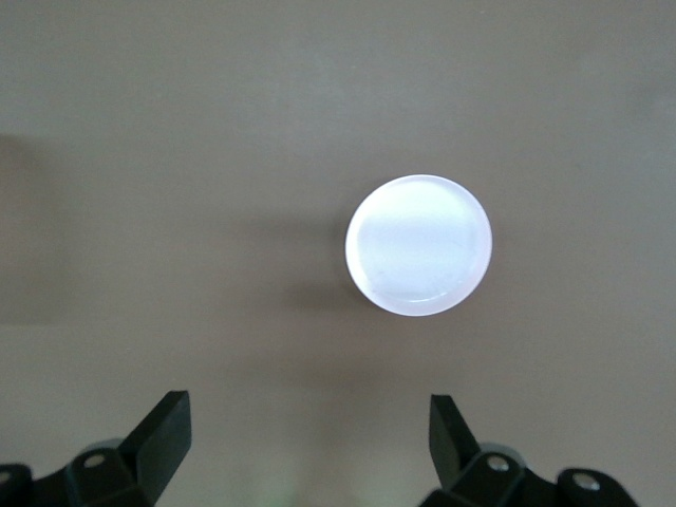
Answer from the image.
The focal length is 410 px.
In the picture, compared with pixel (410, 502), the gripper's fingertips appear higher.
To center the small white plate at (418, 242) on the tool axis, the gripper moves 11.6 cm right and 3.3 cm up.
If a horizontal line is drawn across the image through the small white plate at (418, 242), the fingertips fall below it.
